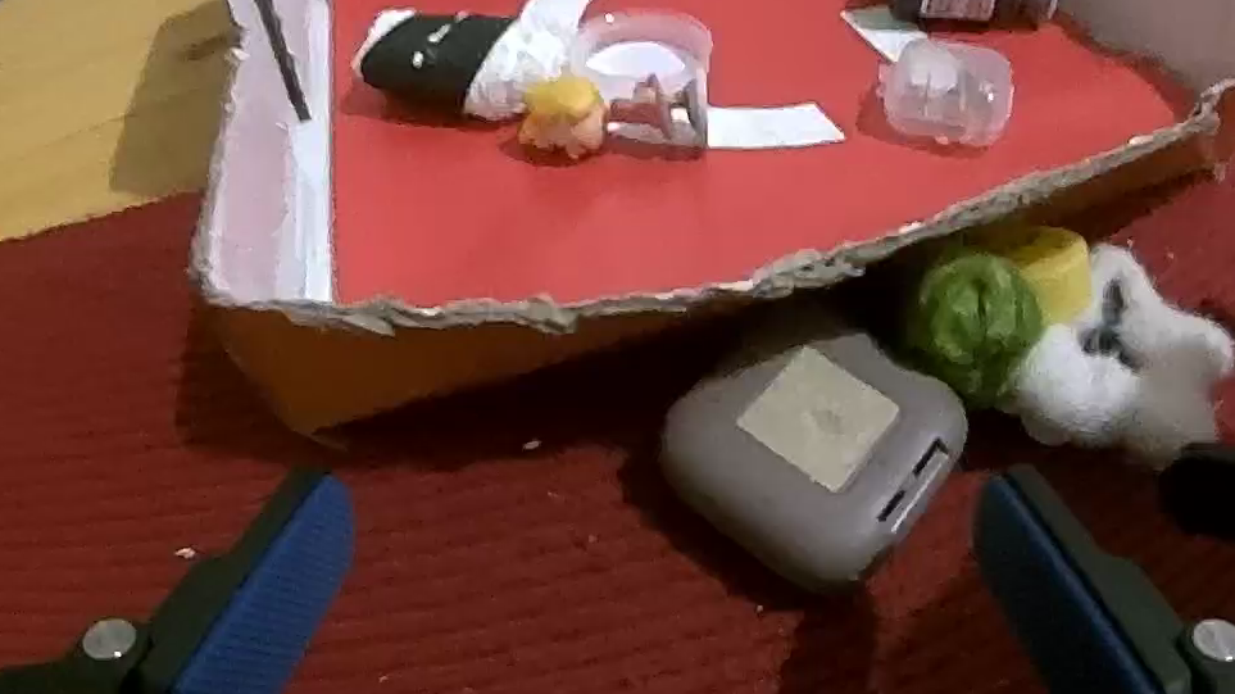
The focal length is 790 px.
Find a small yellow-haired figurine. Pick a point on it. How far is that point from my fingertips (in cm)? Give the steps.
Where the fingertips would meet: at (659, 455), depth ~ 13.1 cm
Small yellow-haired figurine: at (564, 113), depth ~ 20.0 cm
Ahead = object depth - fingertip depth = 20.0 - 13.1 = 6.9 cm
Right of the fingertips ~ -2.5 cm
Down from the fingertips ~ -7.0 cm
Total distance = sqrt(ahead**2 + right**2 + down**2) = sqrt(6.9**2 + (-2.5)**2 + (-7.0)**2) = 10.1 cm
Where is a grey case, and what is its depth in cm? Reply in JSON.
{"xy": [813, 449], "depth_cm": 13.5}
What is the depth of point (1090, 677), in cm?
6.7
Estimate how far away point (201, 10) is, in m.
0.29
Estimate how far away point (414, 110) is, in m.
0.22
